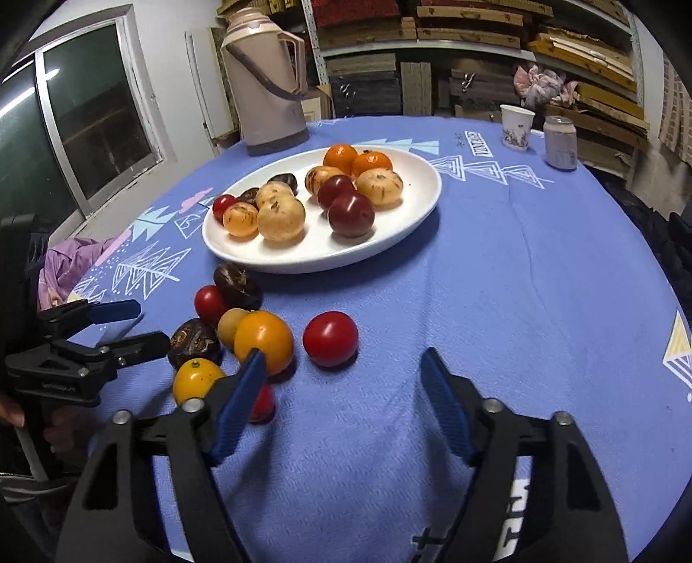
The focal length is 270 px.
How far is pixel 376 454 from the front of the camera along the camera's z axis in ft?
0.38

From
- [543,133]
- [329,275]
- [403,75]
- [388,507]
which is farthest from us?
[403,75]

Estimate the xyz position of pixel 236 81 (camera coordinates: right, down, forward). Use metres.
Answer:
(-0.233, -0.448, 0.424)

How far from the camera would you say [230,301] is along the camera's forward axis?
18.2 centimetres

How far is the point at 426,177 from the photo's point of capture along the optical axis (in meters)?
0.26

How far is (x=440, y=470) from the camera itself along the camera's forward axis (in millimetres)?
101

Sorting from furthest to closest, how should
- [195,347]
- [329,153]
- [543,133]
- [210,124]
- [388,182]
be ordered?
[210,124]
[543,133]
[329,153]
[388,182]
[195,347]

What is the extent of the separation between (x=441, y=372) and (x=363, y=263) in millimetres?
138

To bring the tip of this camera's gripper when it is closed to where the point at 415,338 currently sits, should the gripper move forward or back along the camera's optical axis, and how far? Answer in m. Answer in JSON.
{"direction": "forward", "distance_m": 0.033}

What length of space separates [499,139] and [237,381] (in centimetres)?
61.5

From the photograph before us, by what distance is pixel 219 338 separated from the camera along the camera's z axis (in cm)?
17.0

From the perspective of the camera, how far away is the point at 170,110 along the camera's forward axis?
102.1cm

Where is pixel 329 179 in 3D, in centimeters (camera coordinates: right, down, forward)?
(-1.2, -10.3, 24.5)

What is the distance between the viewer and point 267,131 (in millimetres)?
506

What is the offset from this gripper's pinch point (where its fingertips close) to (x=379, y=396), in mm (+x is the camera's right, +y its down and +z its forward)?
(20, 26, 10)

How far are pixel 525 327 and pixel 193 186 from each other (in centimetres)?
60.6

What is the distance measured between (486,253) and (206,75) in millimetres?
1830

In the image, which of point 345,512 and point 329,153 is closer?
point 345,512

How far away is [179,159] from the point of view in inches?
47.26

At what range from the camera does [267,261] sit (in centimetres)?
18.2

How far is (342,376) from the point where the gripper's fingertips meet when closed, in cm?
2.9

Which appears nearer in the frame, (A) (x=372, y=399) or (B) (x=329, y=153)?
(A) (x=372, y=399)

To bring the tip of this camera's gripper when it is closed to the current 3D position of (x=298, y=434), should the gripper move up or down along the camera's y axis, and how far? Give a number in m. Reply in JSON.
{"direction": "down", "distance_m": 0.045}

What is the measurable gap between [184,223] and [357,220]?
11.84 inches

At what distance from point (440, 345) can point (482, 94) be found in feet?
4.72

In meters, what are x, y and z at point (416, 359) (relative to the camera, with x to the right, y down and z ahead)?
(0.045, 0.045, 0.151)

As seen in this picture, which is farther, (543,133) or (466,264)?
(543,133)
